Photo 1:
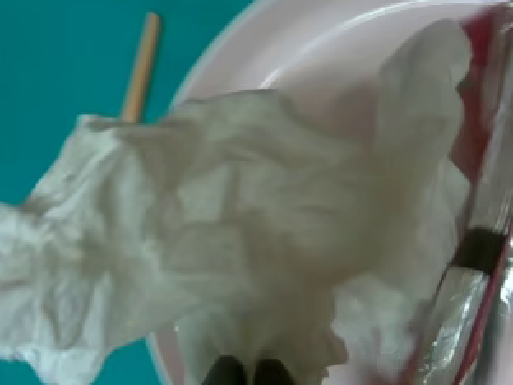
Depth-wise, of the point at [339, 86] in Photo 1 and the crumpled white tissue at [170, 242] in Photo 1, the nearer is the crumpled white tissue at [170, 242] in Photo 1.
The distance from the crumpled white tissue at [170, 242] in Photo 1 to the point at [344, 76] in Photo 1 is 88 mm.
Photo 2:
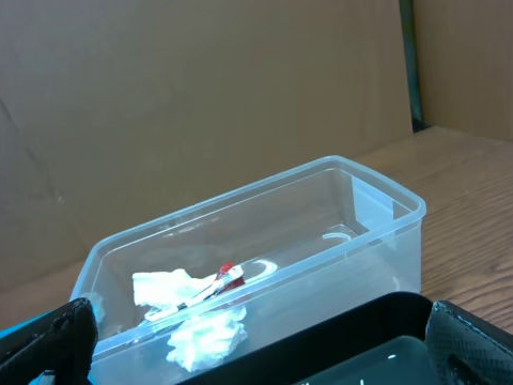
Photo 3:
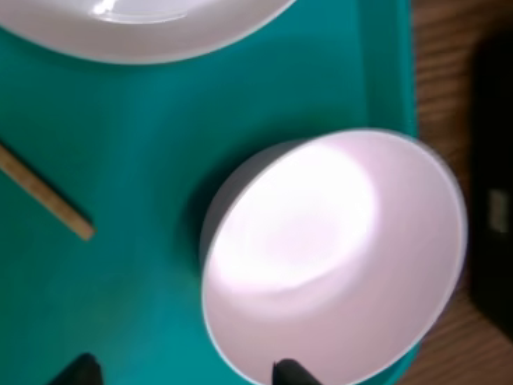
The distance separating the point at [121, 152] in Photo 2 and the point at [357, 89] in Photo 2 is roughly 434 mm.
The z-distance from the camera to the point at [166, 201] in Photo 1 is 114 mm.
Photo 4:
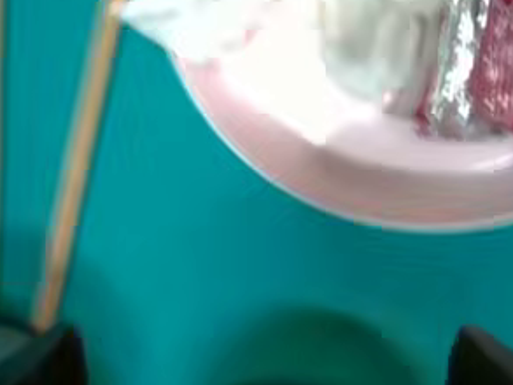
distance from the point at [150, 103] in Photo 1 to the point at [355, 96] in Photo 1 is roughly 72 mm
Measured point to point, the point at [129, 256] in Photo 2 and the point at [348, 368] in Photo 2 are 267 mm apart.
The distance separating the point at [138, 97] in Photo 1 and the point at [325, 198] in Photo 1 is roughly 102 mm.
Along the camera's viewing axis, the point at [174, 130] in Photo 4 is 232 mm out.
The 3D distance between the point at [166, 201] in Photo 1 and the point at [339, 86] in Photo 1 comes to 81 mm.
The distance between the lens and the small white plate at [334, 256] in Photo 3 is 241 mm.
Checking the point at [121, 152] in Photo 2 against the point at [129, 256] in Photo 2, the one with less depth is the point at [129, 256] in Photo 2.
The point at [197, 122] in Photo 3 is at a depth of 204 mm.
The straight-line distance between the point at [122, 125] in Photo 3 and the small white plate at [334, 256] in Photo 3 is 126 mm.
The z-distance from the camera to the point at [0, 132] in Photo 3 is 175 mm.
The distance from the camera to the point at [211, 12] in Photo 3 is 182 mm.
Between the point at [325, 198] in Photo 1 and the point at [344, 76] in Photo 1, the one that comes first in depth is the point at [325, 198] in Photo 1.
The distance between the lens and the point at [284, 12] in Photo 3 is 205 mm.
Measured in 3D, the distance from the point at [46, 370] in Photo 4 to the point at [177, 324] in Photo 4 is 168 mm.
